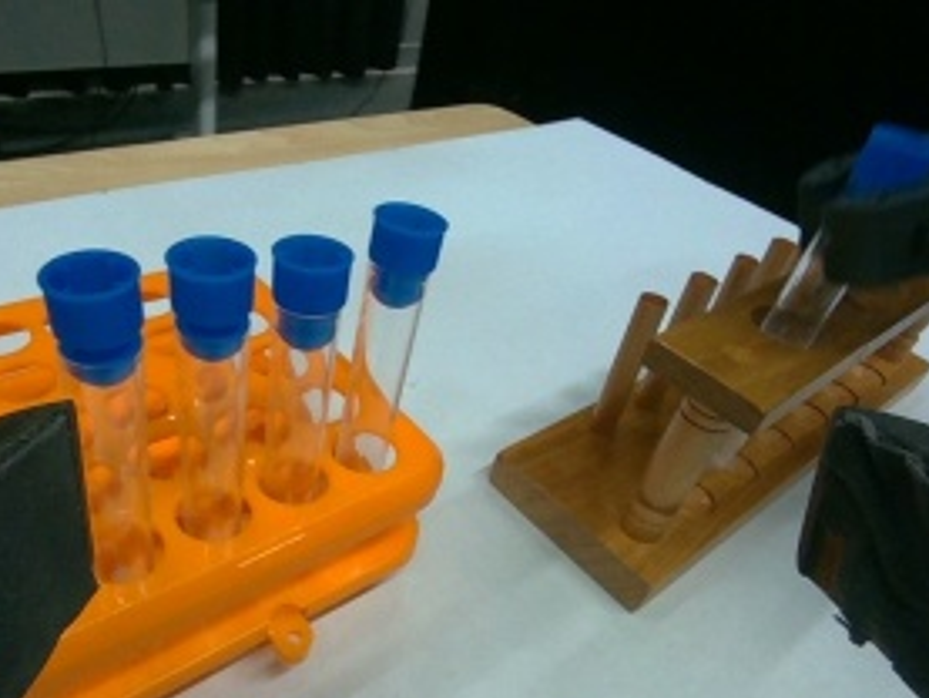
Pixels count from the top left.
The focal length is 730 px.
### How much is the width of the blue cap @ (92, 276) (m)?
About 0.014 meters.

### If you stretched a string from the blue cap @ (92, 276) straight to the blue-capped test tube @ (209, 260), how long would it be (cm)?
About 2.1 centimeters.

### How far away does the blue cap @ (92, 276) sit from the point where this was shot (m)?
About 0.124 meters.

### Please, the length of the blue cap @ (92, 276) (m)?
About 0.023 meters.

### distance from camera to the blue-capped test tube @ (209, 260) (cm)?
About 13.5 centimeters.

